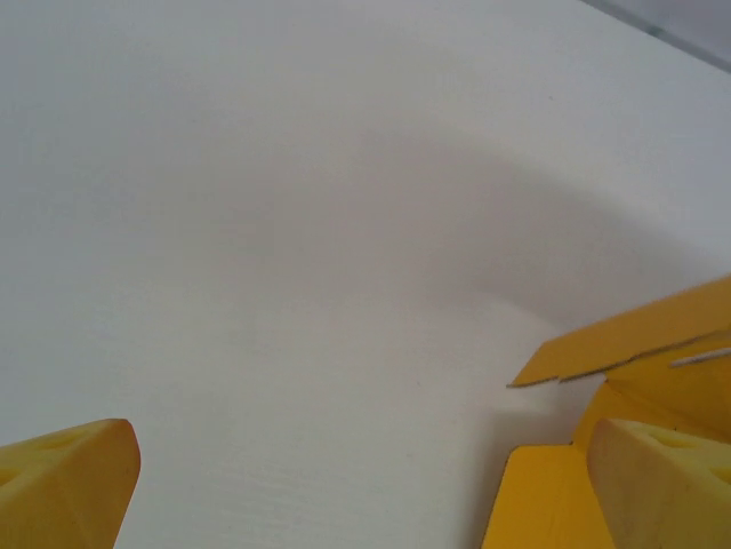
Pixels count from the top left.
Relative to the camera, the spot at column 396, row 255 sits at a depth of 261 mm.
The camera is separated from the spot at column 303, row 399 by 225 mm.
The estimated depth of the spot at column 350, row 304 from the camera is 245 mm.
